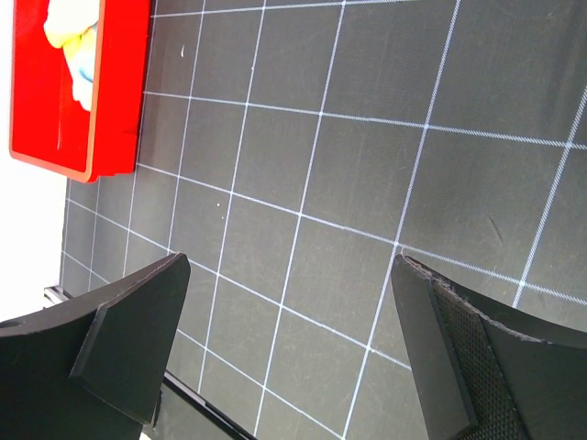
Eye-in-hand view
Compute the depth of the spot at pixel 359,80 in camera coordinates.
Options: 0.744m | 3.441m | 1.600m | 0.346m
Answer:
0.346m
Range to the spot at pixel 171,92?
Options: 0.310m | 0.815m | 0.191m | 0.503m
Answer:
0.503m
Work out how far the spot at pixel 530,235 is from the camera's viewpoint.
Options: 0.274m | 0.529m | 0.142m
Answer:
0.274m
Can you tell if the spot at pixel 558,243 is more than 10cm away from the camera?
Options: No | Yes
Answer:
Yes
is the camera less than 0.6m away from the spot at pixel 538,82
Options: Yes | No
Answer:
Yes
